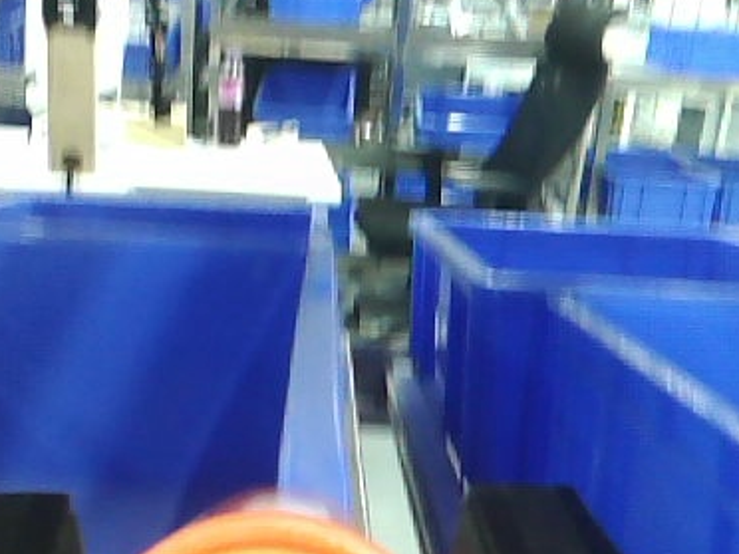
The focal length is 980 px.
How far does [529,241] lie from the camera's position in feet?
3.470

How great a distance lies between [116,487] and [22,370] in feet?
0.312

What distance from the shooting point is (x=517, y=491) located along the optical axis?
0.364 ft

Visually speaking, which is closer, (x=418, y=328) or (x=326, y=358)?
(x=326, y=358)

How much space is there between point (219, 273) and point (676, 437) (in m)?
0.295

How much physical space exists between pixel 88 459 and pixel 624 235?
652 millimetres

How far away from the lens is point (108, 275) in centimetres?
59.6

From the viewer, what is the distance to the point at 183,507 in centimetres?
59.7

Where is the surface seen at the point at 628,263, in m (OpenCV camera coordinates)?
(0.269, -0.015, 1.068)

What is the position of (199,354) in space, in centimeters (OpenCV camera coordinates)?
(-10.5, 4.8, 60.3)

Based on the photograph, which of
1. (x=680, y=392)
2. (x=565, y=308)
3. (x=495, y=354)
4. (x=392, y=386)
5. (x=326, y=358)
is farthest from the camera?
(x=392, y=386)

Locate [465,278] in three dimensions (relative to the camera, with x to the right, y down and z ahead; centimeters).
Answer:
(6.4, 0.1, 66.4)

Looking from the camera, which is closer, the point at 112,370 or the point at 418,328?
the point at 112,370

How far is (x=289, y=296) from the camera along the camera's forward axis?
0.601 metres

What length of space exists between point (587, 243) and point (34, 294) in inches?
25.19

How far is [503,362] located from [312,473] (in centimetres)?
39.8

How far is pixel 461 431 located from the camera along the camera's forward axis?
67.5 centimetres

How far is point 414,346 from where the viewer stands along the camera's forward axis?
3.259 feet

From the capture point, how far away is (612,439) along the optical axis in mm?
472

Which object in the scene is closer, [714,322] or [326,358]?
[326,358]

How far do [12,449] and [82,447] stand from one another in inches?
1.76

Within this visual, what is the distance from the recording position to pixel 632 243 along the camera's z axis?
1.065 meters

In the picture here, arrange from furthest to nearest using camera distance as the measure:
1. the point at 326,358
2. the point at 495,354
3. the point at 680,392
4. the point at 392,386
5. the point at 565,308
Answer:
the point at 392,386, the point at 495,354, the point at 565,308, the point at 680,392, the point at 326,358
